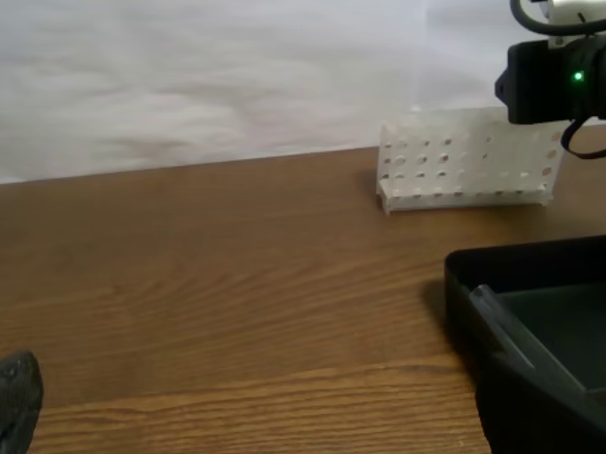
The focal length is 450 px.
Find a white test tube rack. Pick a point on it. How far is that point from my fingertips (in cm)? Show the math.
Where the fingertips would meet: at (256, 380), depth ≈ 9.6 cm
White test tube rack: at (466, 165), depth ≈ 46.6 cm
Forward = object depth − fingertip depth = 46.6 − 9.6 = 37.0 cm
Right of the fingertips ≈ 22.1 cm
Down from the fingertips ≈ -8.7 cm
Straight-line distance = √(forward² + right² + down²) = √(37.0² + 22.1² + (-8.7)²) = 44.0 cm
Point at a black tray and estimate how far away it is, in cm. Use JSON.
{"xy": [515, 276], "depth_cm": 35.4}
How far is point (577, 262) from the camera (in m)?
0.35
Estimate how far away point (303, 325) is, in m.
0.35
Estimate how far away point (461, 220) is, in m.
0.47
